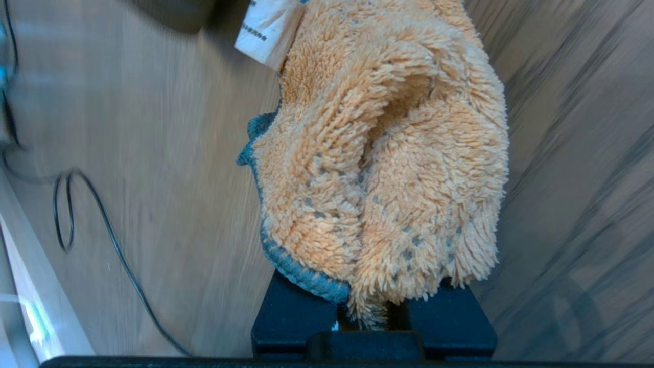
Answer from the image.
is the spot at pixel <572, 130> closer than 30 cm to the camera
True or false?
=> true
is the spot at pixel <575, 109> closer than 7 cm to the camera
True or false?
=> false
is the spot at pixel <580, 71> closer than 7 cm to the camera
True or false?
=> false
In the actual world, the spot at pixel <575, 109> is how far from the spot at pixel <572, 130>? Measure in cm.
=> roughly 0.8 cm
